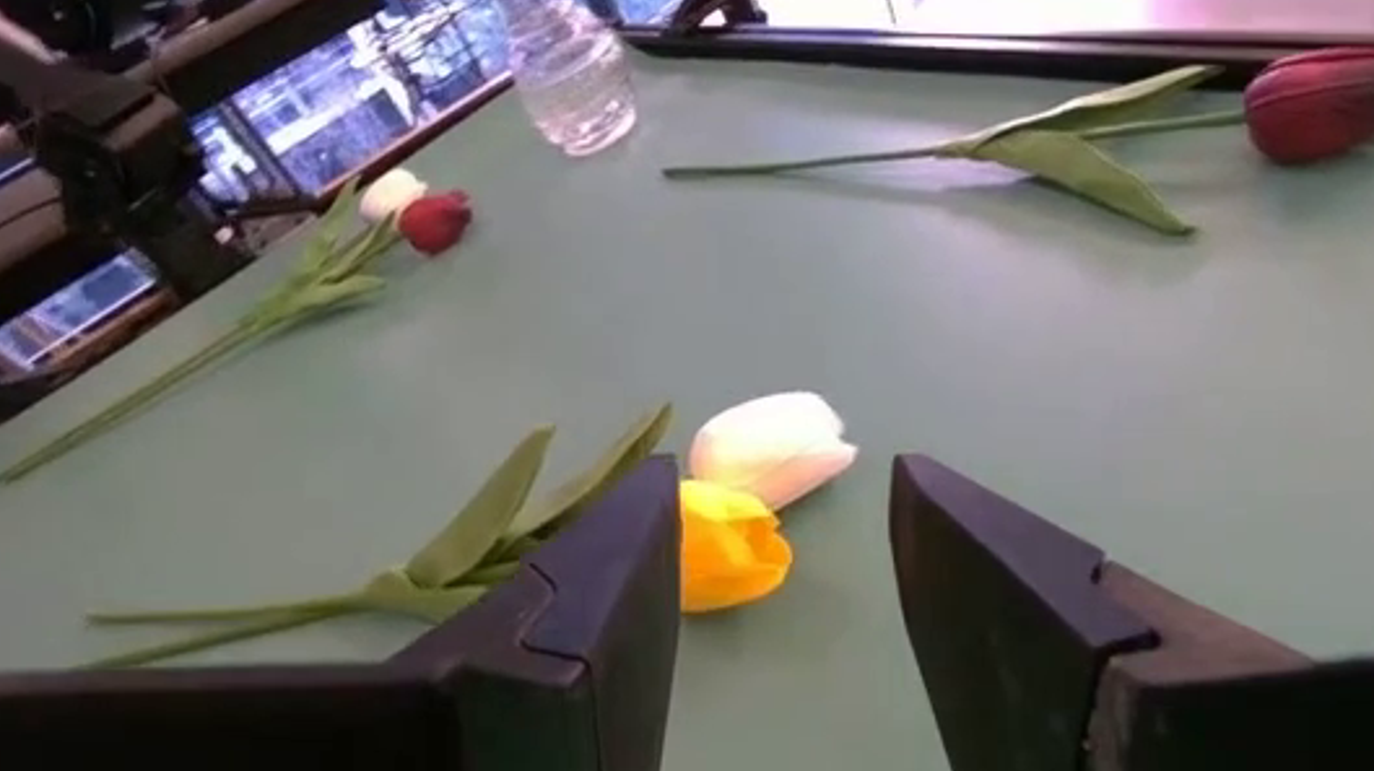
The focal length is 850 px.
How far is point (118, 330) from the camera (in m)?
0.628
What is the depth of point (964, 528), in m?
0.082
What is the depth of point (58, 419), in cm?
54.3
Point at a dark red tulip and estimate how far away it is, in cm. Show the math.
Position in the image: (1331, 99)
Opposite edges: (1328, 51), (1348, 150)
Apparent size = √((1348 − 1328)² + (150 − 51)²) = 101 px
True size ≈ 3.1 cm
Distance from the camera = focal length × true size / apparent size = 850 × 3.1 / 101 = 26.1 cm
